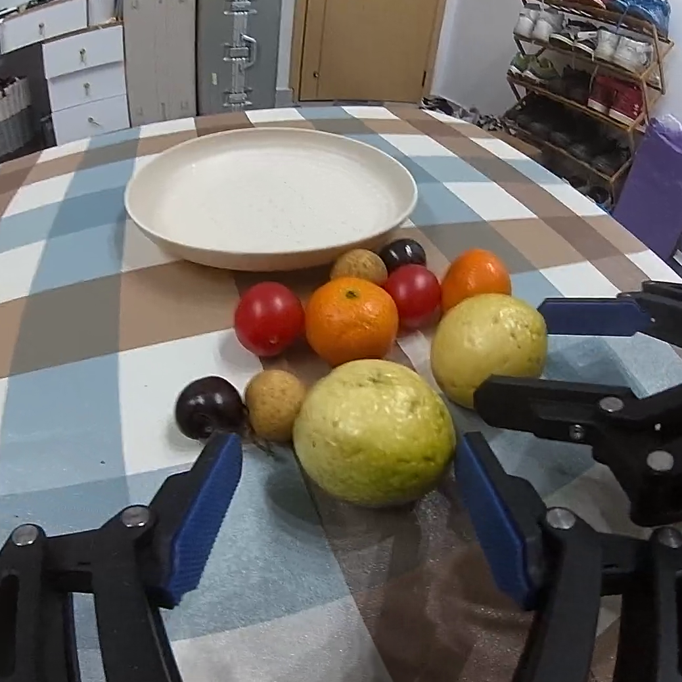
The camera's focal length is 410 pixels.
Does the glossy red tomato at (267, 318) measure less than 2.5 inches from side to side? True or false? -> True.
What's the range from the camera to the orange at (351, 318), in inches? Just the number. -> 7.1
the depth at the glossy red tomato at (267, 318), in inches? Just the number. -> 7.2
